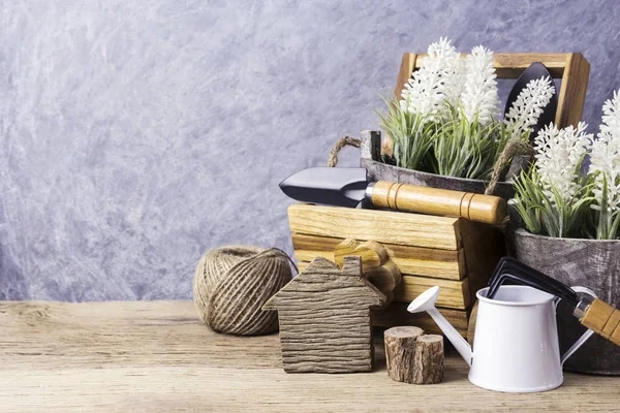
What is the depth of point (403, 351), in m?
1.45
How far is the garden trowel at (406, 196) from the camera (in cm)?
152.0
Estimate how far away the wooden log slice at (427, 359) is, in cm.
144.6
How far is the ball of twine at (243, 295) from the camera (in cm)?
159.8
